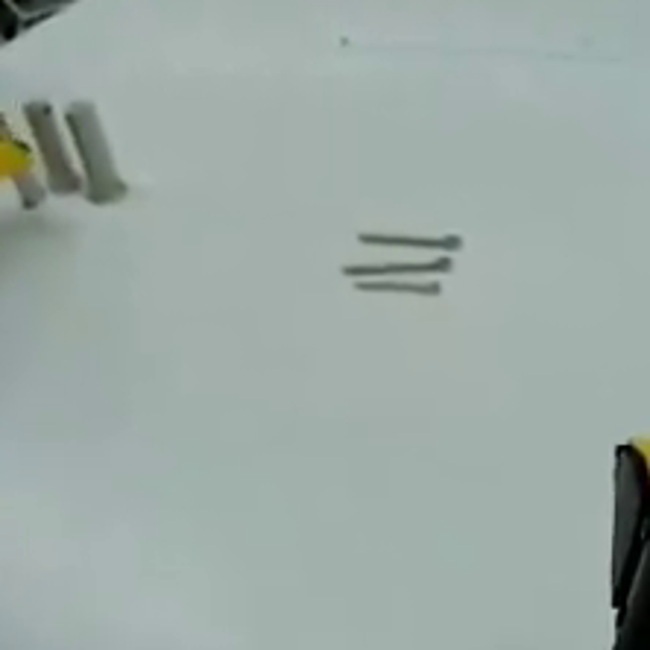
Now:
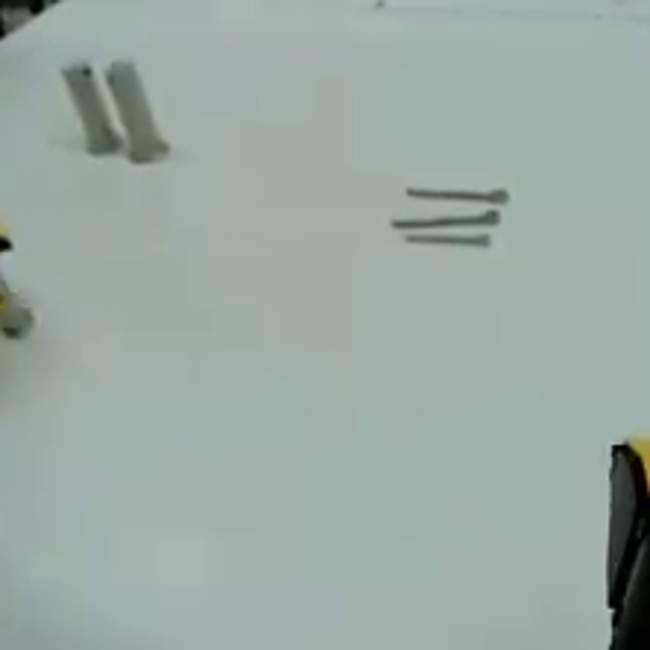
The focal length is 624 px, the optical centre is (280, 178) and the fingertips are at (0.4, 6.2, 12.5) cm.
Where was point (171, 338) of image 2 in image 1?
[126, 385]
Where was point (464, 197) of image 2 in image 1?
[416, 243]
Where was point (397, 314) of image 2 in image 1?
[347, 362]
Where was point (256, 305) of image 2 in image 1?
[209, 353]
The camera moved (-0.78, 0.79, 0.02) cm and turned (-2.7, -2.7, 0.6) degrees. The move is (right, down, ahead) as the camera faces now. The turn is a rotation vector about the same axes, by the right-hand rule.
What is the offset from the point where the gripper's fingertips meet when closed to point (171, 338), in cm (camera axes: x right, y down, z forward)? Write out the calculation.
Same point in image 1: (126, 385)
Lens distortion: too large to triangulate
Estimated depth ≈ 26.6 cm
Right of the camera ≈ -4.8 cm
Down from the camera ≈ 7.1 cm
Offset = (right, down, depth) − fingertips = (-4.8, 7.1, 26.6) − (0.4, 6.2, 12.5) = (-5.2, 0.9, 14.1) cm
Between the fingers? no
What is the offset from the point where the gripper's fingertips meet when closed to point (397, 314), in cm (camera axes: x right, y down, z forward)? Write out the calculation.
Same point in image 1: (347, 362)
Lens distortion: too large to triangulate
Estimated depth ≈ 25.3 cm
Right of the camera ≈ 4.9 cm
Down from the camera ≈ 5.7 cm
Offset = (right, down, depth) − fingertips = (4.9, 5.7, 25.3) − (0.4, 6.2, 12.5) = (4.5, -0.5, 12.8) cm
Between the fingers? no
